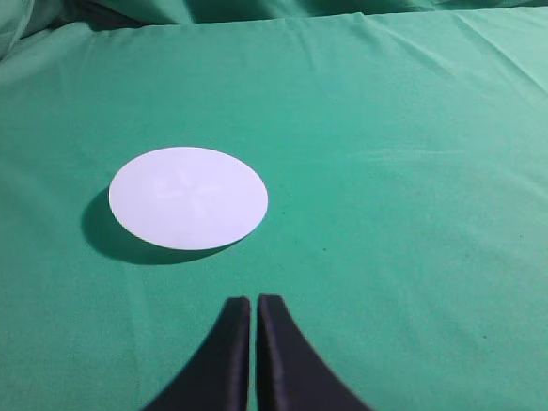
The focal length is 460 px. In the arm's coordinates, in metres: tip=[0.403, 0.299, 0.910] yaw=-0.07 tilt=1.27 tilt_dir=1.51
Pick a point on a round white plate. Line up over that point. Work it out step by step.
Round white plate: at (188, 197)
Going straight down, the gripper lands: below the image
Gap right in the image ~ -0.052 m
Gap up in the image ~ 0.200 m
Image right, in the arm's axes = (cos(yaw), sin(yaw)) = (cos(-0.07), sin(-0.07)) = (0.998, -0.070)
Image up, in the arm's axes = (-sin(yaw), cos(yaw)) = (0.070, 0.998)
Move = gap right * image right + gap up * image up = -0.052 * (0.998, -0.070) + 0.200 * (0.070, 0.998) = (-0.038, 0.203) m
Goal = tip + move = (0.403, 0.299) + (-0.038, 0.203) = (0.365, 0.502) m
Length of the move = sqrt((-0.038)**2 + 0.203**2) = 0.207 m
Lined up to begin with (within 0.02 m)? 0.207 >= 0.02, so no
